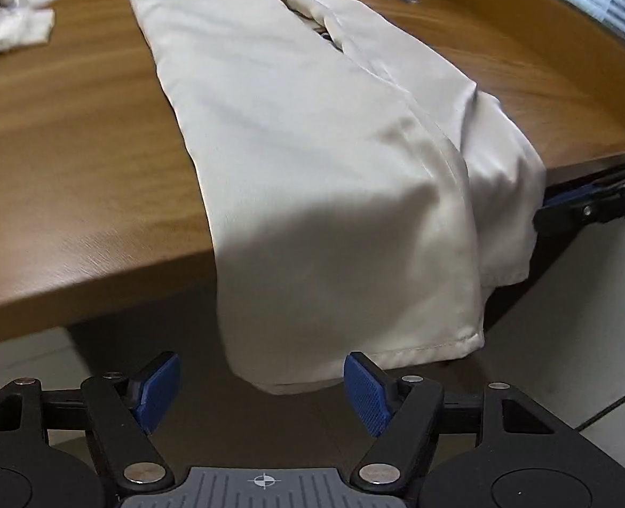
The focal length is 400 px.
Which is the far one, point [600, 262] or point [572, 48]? Point [600, 262].
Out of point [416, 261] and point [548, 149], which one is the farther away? Point [548, 149].
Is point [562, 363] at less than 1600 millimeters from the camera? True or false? True.
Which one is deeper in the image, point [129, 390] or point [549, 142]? Point [549, 142].
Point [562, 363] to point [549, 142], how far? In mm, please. About 624 millimeters.
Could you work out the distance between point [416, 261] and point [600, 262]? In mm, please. About 683 millimeters.
